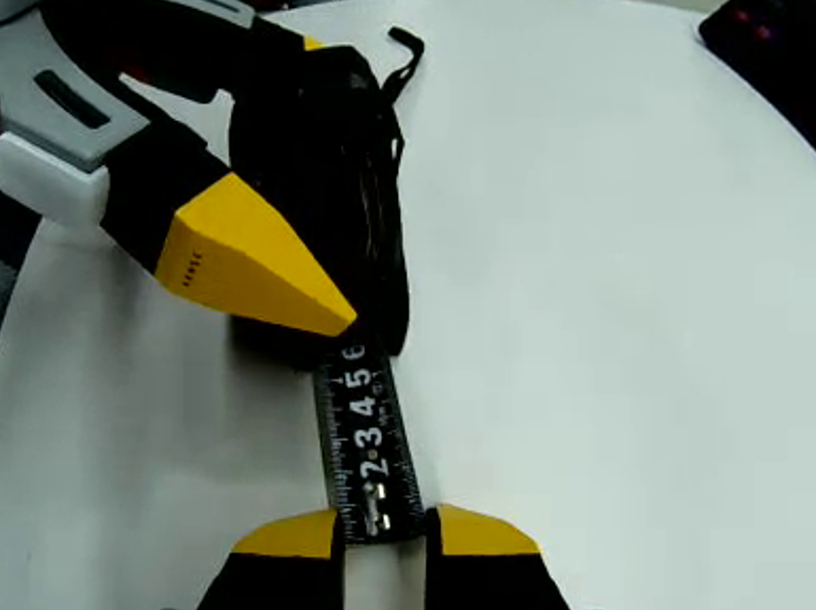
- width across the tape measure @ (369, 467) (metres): 0.025
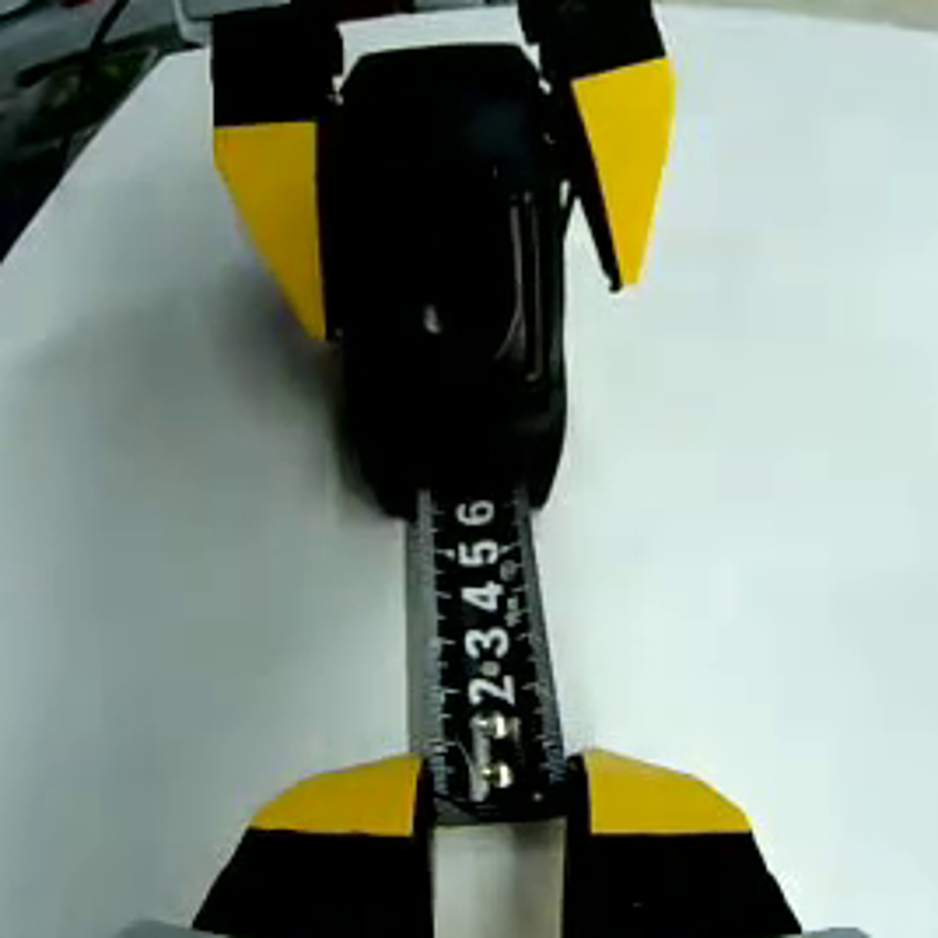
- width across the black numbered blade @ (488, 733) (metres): 0.024
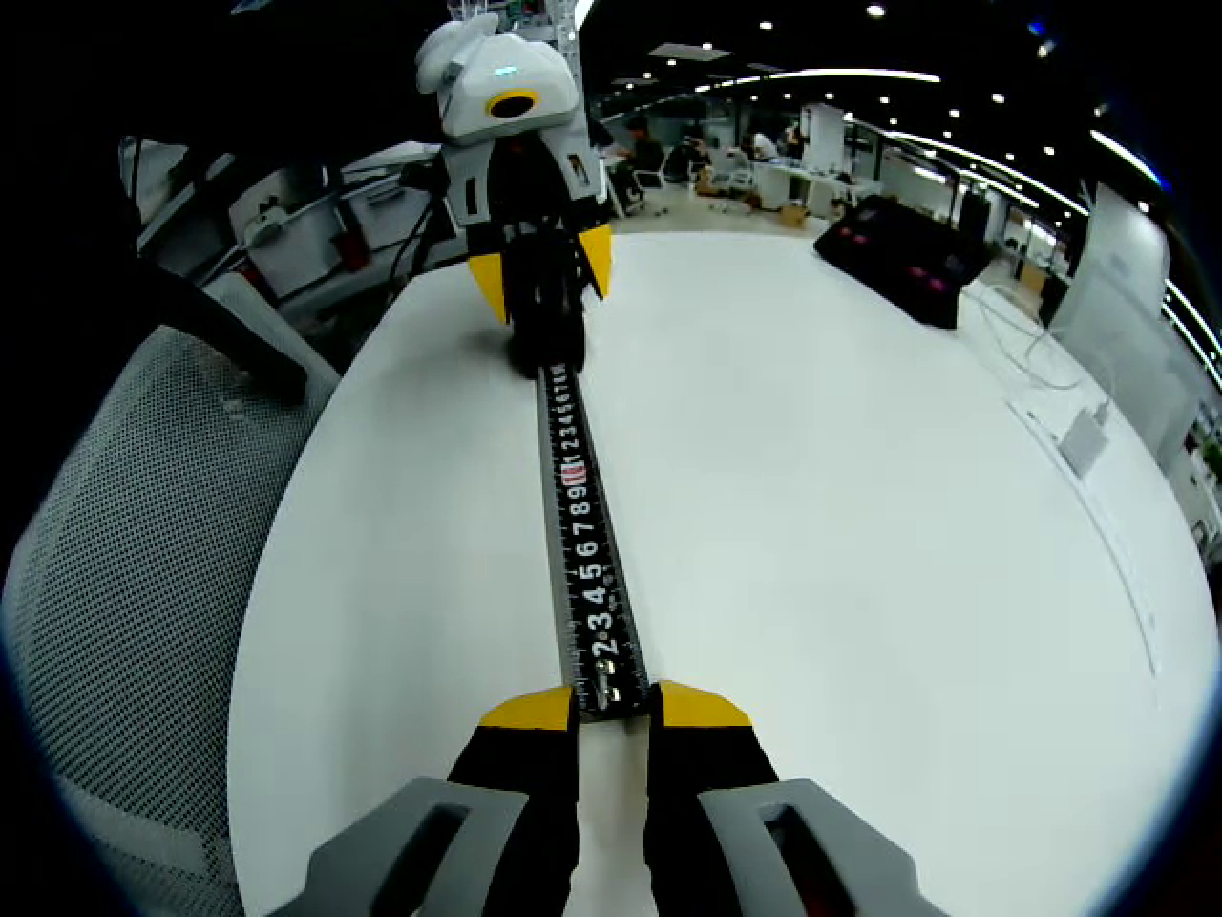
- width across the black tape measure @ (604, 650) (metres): 0.025
